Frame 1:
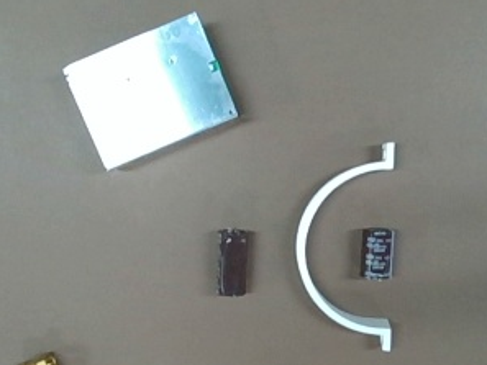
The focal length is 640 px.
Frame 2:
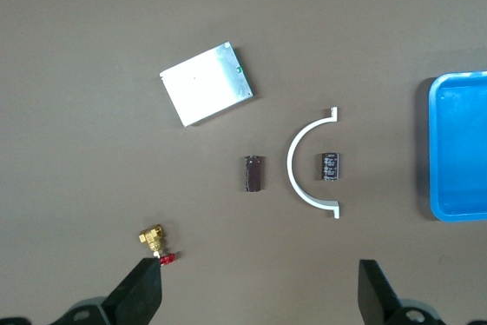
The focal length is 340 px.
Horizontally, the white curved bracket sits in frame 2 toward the right.
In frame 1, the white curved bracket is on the right.
